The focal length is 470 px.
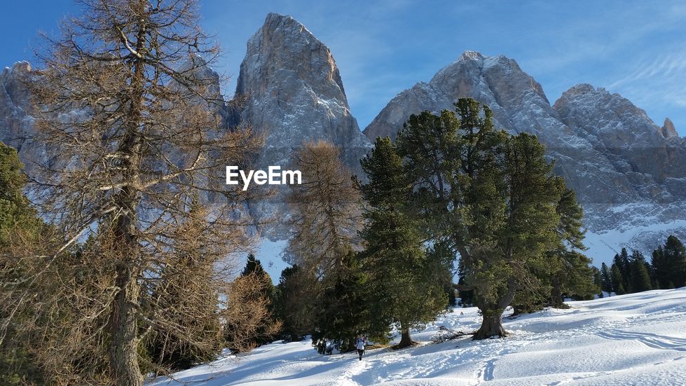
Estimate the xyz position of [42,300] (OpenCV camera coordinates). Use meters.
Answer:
(-5.05, 1.80, 7.90)

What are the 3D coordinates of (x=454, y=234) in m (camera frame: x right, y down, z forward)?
(5.06, 1.86, 21.15)

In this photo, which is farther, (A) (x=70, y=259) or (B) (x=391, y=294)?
(B) (x=391, y=294)

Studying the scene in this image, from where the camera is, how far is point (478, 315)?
35.7 m

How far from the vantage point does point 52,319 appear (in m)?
7.19

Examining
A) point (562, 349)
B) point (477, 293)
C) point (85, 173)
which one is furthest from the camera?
point (477, 293)

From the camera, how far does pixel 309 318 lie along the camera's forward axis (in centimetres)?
2384

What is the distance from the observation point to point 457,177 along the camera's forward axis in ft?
70.0

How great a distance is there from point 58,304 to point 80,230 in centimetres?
179

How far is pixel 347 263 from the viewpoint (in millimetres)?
23924

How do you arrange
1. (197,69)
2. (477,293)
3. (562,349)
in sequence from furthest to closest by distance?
(477,293), (562,349), (197,69)

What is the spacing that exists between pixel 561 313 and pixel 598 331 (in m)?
12.4

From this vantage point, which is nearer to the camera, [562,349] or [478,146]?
[562,349]

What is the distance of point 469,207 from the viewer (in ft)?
66.7

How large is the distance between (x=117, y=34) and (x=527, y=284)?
20.5 metres

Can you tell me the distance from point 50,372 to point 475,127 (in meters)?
19.3

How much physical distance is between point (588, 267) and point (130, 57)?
142ft

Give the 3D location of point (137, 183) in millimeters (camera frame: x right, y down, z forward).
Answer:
(-3737, -182, 8475)

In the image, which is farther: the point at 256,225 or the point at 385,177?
the point at 385,177

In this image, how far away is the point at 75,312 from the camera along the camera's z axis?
8124 millimetres

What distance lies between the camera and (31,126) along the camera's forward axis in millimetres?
8395

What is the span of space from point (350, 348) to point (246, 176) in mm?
17392

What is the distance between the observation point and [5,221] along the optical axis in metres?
17.8
